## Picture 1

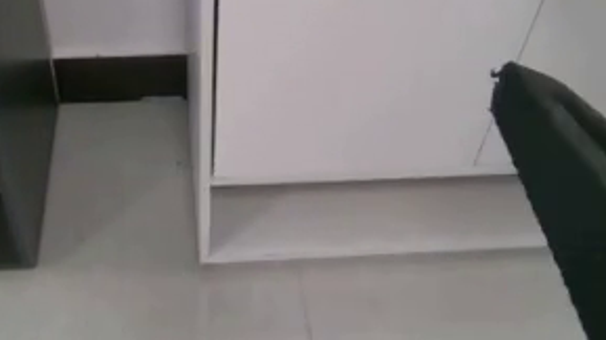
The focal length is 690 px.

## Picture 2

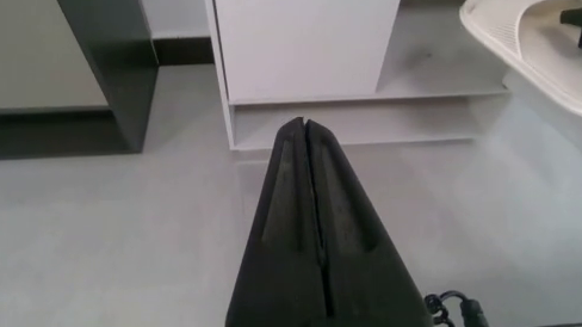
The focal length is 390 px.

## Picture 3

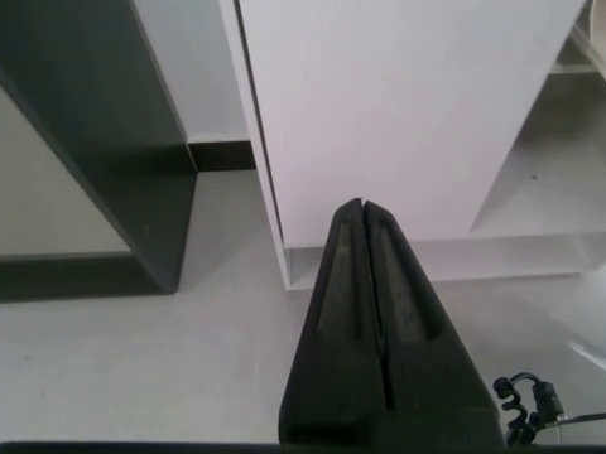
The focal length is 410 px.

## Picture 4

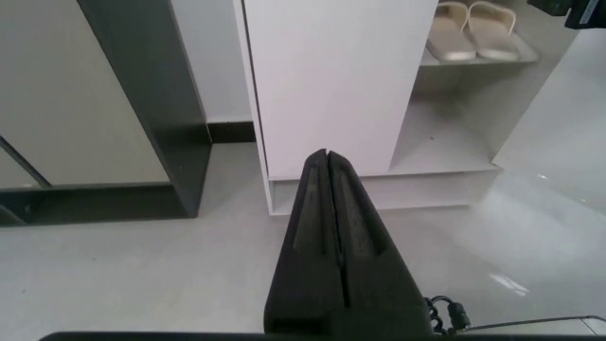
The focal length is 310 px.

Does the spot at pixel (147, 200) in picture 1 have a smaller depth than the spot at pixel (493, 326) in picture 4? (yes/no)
no
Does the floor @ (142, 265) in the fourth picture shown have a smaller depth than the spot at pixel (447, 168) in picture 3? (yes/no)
no
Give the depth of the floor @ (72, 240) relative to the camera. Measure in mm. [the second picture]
603
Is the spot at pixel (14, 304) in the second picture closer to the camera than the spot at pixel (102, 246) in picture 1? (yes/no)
yes
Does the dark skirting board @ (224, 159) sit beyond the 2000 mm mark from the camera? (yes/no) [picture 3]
no
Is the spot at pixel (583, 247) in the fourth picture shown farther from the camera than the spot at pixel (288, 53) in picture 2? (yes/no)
yes
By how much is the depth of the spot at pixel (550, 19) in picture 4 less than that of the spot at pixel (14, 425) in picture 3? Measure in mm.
96
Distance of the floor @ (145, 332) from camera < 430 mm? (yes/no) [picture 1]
no
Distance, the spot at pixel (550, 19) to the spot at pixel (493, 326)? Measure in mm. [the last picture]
500
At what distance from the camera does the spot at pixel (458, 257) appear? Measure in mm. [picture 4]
620
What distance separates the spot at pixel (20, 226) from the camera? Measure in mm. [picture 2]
611
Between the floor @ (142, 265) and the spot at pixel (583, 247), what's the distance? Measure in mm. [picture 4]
898
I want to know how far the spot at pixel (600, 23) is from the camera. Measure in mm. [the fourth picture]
281
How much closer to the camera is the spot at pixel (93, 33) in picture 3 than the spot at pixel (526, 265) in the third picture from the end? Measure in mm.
183
